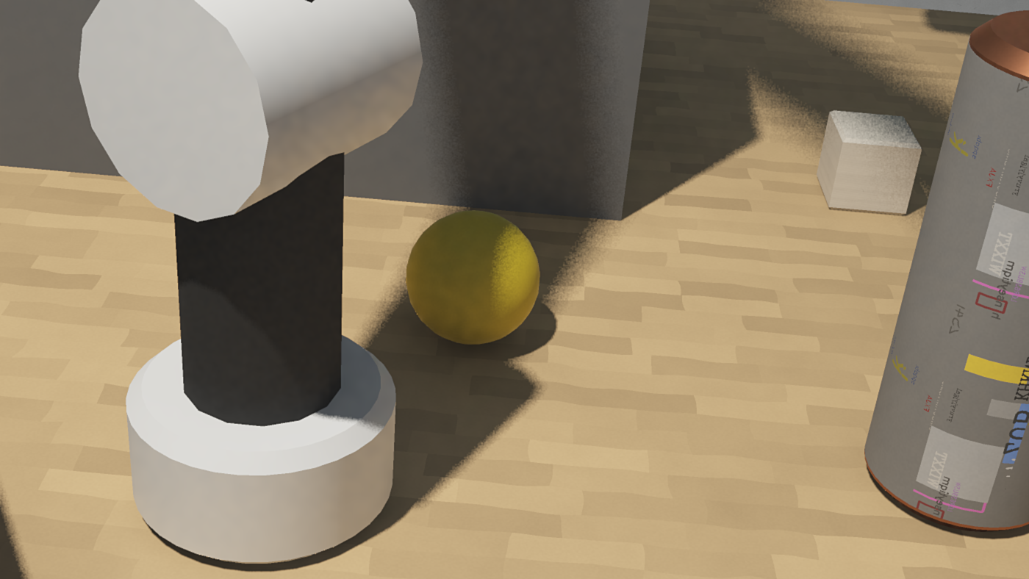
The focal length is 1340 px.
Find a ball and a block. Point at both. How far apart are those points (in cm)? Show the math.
Ball: at (472, 277), depth ≈ 40.7 cm
Block: at (868, 162), depth ≈ 53.2 cm
Offset in the image plane ≈ 16.0 cm
Depth offset = 53.2 - 40.7 = 12.5 cm
Distance = √(offset in the image plane² + depth offset²) = √(16.0² + 12.5²) = 20.3 cm
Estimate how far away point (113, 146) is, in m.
0.296
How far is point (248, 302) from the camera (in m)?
0.311
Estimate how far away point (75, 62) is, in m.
0.498
